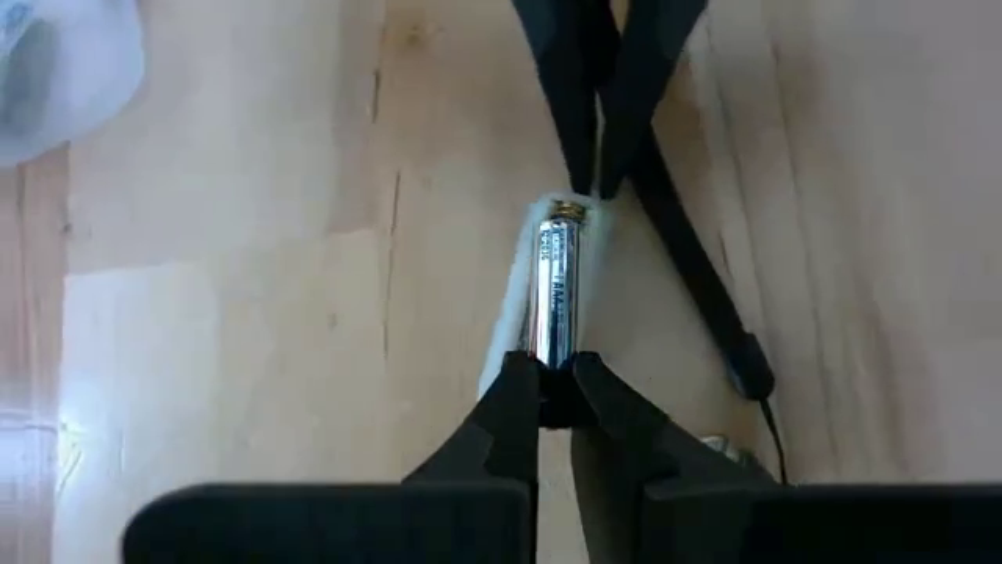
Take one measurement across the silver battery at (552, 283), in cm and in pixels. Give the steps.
Physical size ≈ 1.0 cm
Opposite edges: (531, 282), (577, 285)
Apparent size = √((577 − 531)² + (285 − 282)²) = 46 px
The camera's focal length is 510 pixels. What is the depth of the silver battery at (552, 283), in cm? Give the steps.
Depth = focal length × physical size / apparent size = 510 × 1.0 / 46 = 11.1 cm
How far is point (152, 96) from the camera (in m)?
0.152
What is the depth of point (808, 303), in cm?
13.3
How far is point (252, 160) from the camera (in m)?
0.147
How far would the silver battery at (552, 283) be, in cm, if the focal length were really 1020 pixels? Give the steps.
Depth = focal length × physical size / apparent size = 1020 × 1.0 / 46 = 22.2 cm
